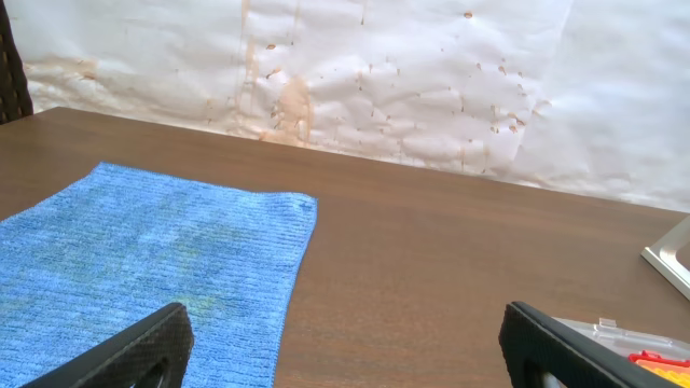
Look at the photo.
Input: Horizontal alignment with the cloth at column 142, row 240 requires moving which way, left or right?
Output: left
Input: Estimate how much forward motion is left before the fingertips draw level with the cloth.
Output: ~21.4cm
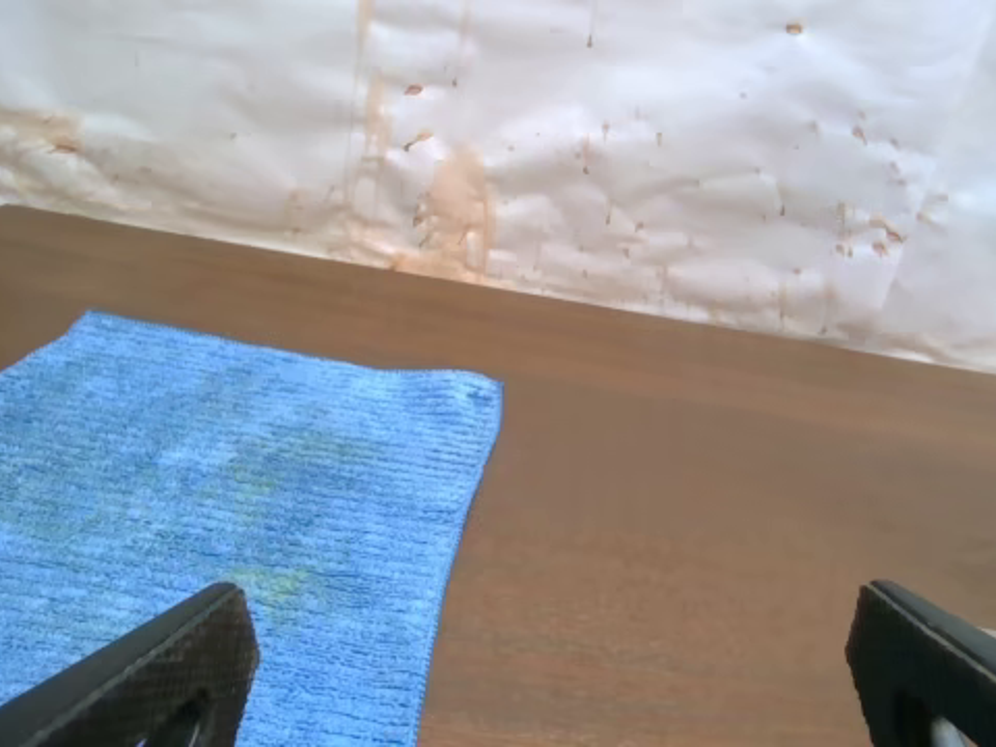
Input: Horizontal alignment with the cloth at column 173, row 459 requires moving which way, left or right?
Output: left
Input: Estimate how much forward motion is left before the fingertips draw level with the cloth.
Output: ~21.9cm
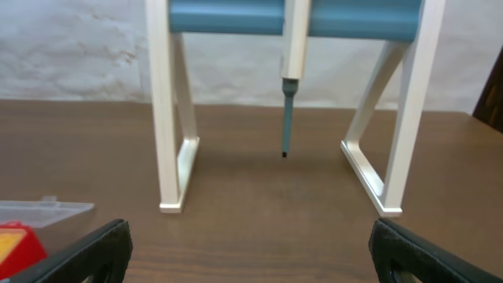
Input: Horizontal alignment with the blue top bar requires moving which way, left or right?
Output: right
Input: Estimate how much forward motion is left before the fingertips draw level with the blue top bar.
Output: ~22.4cm
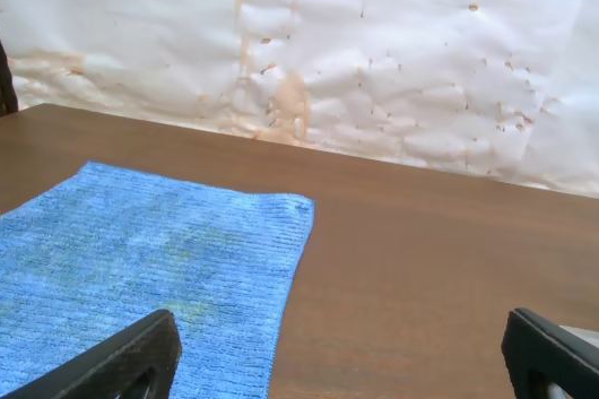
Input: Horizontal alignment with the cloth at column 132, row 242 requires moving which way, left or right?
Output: left
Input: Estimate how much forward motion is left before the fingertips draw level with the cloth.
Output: ~21.8cm
